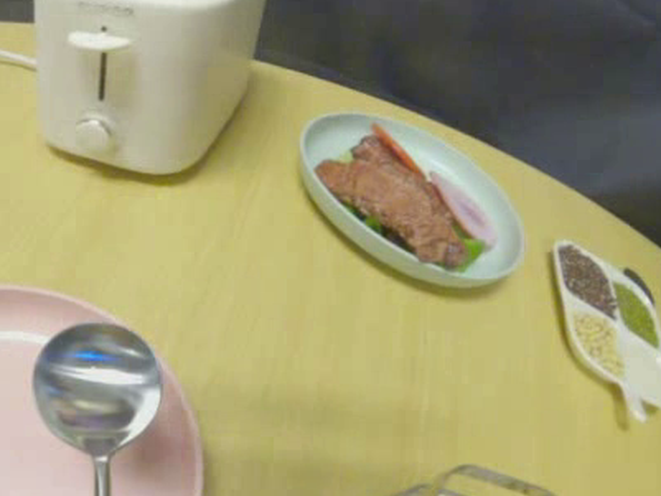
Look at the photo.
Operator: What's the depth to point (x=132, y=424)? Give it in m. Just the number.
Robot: 0.147
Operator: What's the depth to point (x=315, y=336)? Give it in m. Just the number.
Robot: 0.335
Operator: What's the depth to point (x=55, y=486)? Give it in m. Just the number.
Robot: 0.202
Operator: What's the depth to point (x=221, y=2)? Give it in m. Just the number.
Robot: 0.315
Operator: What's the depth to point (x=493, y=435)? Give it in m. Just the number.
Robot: 0.336
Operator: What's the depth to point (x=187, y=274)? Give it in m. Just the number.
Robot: 0.334
